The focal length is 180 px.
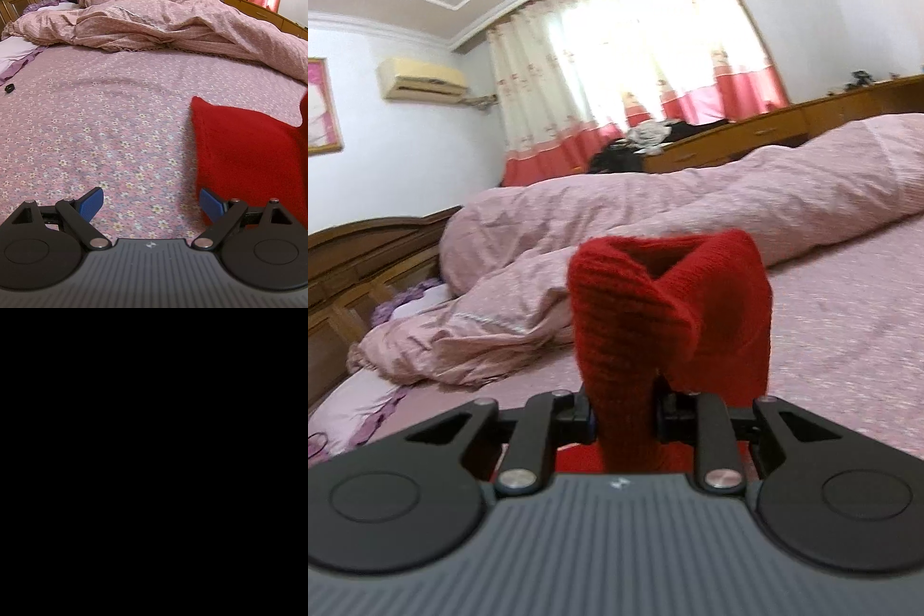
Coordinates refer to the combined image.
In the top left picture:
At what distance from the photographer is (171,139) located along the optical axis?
263 mm

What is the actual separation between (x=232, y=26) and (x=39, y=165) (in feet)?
2.08

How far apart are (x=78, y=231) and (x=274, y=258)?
0.08m

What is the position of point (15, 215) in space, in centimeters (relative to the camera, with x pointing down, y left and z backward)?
(3.3, 7.3, -6.8)

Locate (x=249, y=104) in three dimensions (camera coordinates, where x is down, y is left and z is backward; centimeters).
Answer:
(-11.2, -21.9, -35.3)

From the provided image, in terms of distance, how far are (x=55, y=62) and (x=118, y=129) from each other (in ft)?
1.29

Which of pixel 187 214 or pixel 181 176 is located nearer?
pixel 187 214

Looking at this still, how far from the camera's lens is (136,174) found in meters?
0.22

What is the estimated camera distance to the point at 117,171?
0.731 ft

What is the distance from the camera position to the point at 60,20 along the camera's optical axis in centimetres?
46.7

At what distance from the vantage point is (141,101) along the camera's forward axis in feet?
1.05

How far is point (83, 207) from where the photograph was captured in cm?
10.3

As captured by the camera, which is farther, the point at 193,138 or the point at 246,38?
the point at 246,38

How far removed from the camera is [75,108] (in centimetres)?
29.9

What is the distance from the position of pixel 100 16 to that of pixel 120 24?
7.4 cm

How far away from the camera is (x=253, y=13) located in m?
1.38

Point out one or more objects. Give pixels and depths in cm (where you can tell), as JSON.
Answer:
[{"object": "crumpled pink quilt", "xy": [152, 25], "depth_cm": 45.0}, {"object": "red knitted garment", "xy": [251, 152]}, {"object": "flowered pink bed sheet", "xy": [104, 123], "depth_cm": 27.6}]

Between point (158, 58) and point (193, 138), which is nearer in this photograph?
point (193, 138)
